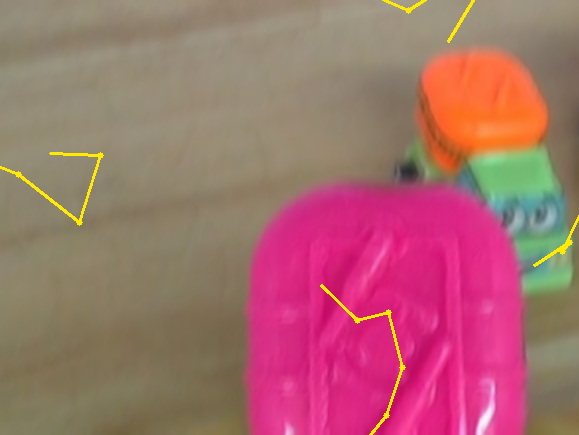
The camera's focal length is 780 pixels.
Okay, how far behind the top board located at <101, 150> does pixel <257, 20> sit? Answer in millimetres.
38 millimeters.
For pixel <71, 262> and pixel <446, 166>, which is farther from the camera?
Pixel <71, 262>.
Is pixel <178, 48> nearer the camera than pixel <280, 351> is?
No.
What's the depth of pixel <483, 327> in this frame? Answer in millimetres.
67 millimeters.
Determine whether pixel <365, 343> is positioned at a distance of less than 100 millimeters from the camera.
Yes.
